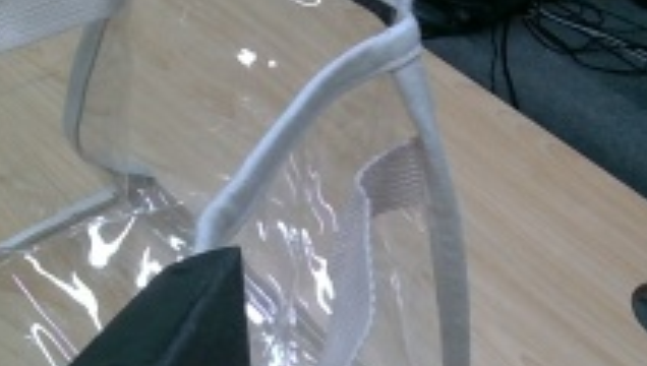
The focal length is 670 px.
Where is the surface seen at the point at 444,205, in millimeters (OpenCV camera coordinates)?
(38, 7, 207)

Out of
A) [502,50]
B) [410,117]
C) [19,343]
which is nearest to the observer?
[410,117]

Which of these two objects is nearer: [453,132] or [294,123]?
[294,123]

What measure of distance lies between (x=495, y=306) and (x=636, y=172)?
1.21 metres

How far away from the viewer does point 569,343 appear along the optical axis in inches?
13.91

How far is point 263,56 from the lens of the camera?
50.8 cm

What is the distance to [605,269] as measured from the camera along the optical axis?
1.295ft

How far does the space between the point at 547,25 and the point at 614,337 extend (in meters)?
1.60

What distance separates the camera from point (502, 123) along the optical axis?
48.5 cm

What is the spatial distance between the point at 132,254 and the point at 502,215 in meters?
0.22

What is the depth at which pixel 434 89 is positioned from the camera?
19.89 inches

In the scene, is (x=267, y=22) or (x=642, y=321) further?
(x=267, y=22)

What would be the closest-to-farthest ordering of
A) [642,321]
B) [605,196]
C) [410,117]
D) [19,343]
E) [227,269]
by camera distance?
[227,269], [410,117], [19,343], [642,321], [605,196]

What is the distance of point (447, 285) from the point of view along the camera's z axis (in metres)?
0.22

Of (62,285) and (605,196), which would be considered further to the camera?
(605,196)

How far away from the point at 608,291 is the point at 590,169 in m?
0.11

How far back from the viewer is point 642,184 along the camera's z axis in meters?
1.39

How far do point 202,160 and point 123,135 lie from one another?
0.232 feet

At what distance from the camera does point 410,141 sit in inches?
7.86

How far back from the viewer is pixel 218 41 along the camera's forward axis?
0.51m

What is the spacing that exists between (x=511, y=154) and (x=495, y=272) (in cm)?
11.2

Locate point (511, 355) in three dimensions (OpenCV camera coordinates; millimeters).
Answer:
(102, 94, 345)

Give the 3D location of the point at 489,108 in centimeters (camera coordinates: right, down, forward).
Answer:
(12.7, -5.7, 49.7)
